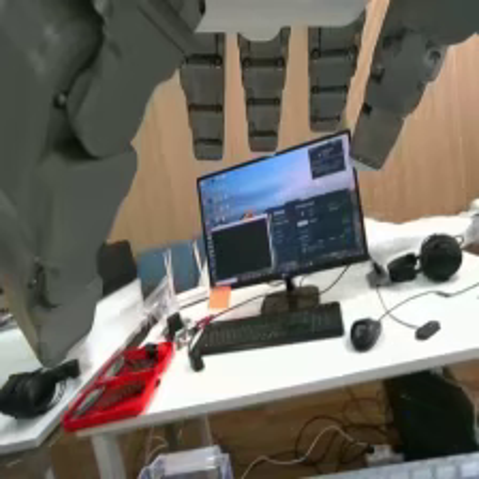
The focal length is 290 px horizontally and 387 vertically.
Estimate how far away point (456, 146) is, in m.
2.38
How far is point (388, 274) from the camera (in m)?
1.01
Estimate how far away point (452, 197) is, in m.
2.42
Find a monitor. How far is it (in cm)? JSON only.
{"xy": [294, 212], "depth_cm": 99.6}
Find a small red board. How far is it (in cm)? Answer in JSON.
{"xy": [125, 385], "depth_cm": 79.3}
